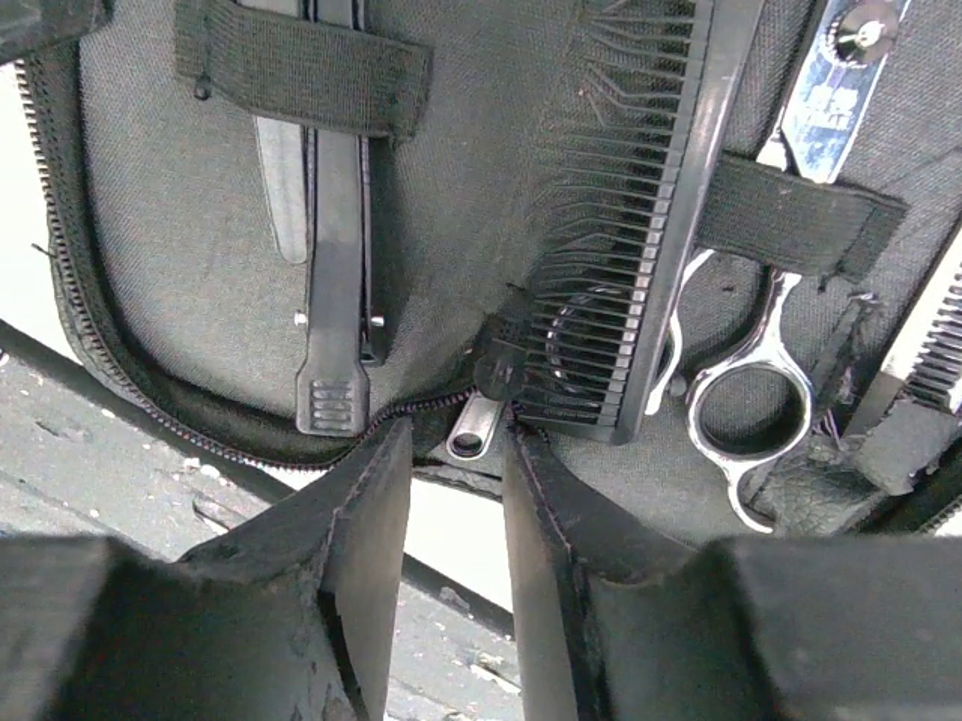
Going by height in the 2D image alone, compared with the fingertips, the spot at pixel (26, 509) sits lower.
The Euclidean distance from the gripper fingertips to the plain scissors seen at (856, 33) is 11 centimeters.
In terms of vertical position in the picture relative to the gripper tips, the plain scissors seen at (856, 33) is further up.
